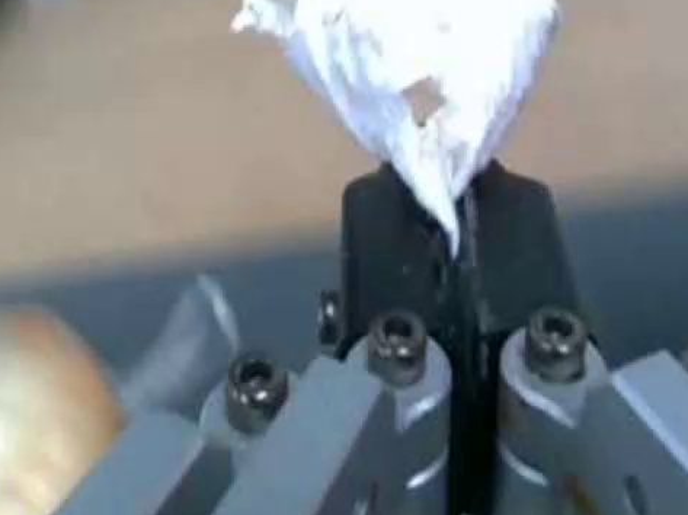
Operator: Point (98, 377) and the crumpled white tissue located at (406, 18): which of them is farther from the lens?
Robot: Point (98, 377).
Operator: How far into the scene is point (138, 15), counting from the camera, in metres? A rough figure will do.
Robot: 0.48 m.
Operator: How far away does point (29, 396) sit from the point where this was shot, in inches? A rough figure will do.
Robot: 9 in.
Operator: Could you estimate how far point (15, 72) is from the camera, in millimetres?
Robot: 458 mm.
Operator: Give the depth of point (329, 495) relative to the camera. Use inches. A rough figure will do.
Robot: 3 in.
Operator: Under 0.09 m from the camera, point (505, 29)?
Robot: No.
